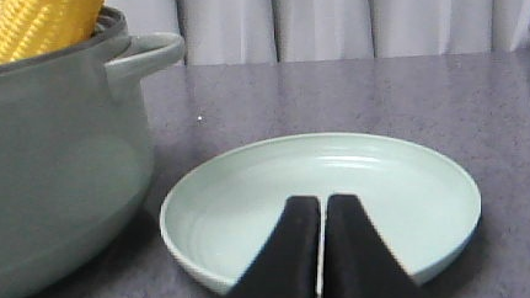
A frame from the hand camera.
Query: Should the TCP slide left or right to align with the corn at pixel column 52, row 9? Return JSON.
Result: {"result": "left"}
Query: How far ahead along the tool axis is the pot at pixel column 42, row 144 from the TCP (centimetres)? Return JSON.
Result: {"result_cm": 18.1}
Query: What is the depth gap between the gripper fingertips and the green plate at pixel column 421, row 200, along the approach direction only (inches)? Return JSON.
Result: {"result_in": 9.8}
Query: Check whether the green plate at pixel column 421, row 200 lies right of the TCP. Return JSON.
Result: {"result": true}
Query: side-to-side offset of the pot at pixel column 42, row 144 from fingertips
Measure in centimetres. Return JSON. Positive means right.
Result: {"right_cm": -14.3}
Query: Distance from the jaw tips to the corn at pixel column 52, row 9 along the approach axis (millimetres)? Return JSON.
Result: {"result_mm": 227}
